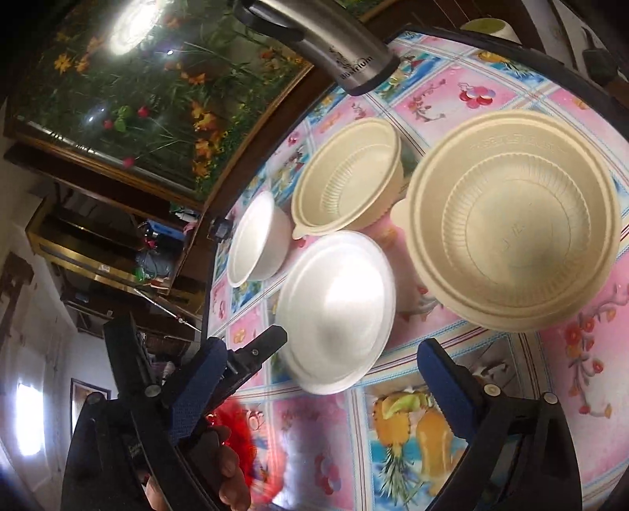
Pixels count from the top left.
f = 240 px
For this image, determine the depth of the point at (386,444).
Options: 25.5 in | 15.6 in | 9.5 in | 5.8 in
5.8 in

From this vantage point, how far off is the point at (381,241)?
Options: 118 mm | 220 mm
220 mm

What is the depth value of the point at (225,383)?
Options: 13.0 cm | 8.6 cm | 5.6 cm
13.0 cm

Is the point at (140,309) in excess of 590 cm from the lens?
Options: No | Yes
No

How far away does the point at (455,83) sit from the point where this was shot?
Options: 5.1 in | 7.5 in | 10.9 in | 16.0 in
7.5 in

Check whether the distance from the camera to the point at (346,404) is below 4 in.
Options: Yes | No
No

